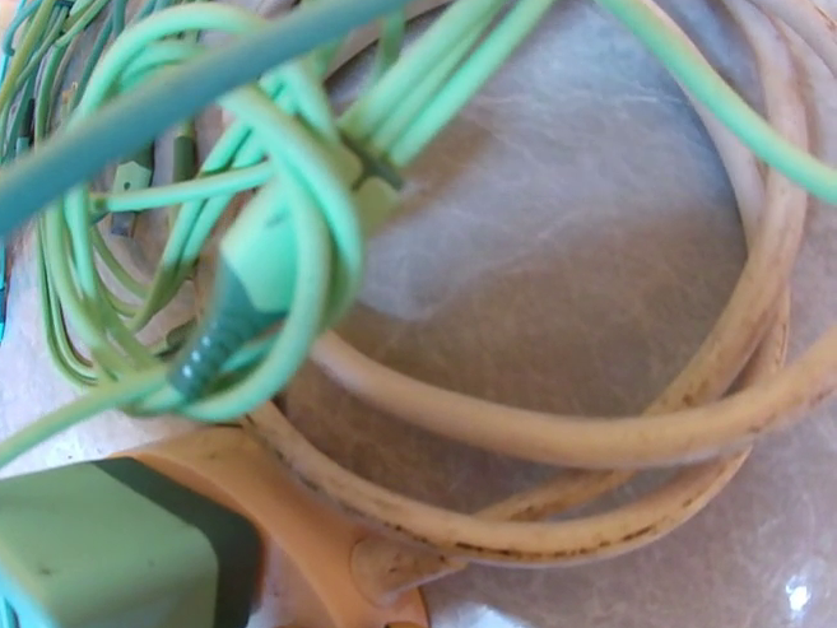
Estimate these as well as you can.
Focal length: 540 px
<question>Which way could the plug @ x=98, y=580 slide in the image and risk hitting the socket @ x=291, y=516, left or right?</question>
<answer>right</answer>
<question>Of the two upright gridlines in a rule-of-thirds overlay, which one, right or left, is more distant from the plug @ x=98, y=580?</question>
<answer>right</answer>
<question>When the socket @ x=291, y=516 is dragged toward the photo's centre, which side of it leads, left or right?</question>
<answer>right</answer>
